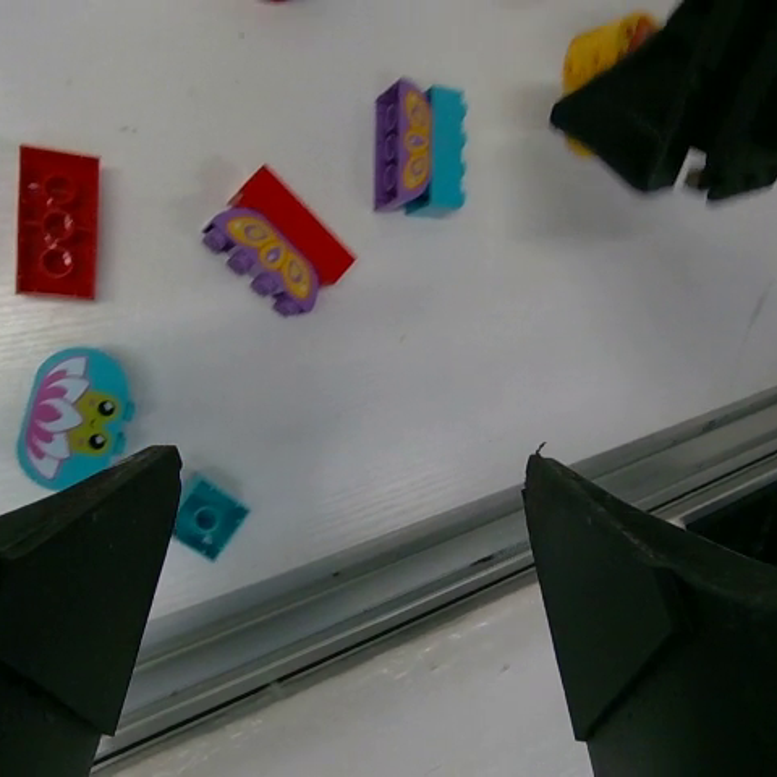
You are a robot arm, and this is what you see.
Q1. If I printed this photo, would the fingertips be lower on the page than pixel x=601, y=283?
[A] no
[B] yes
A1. [B] yes

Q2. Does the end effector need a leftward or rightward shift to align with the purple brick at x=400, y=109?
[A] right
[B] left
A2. [A] right

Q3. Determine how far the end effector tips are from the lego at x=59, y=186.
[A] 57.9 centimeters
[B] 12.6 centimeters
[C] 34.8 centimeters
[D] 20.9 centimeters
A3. [D] 20.9 centimeters

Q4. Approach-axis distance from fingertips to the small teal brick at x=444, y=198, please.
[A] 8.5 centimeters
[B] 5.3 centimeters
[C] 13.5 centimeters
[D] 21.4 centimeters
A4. [D] 21.4 centimeters

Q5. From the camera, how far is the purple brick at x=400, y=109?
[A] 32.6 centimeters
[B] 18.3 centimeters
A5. [A] 32.6 centimeters

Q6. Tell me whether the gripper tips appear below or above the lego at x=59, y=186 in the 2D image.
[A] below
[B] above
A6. [A] below

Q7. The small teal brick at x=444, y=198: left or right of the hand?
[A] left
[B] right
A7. [B] right

